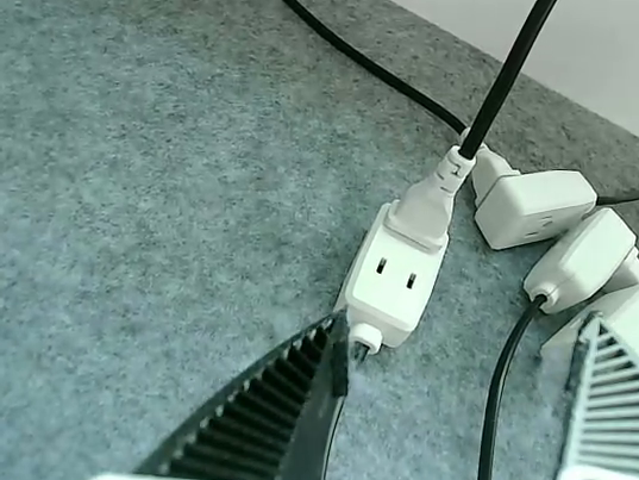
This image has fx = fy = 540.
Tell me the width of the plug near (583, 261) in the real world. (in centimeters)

2.5

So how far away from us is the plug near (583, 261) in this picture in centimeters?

21.3

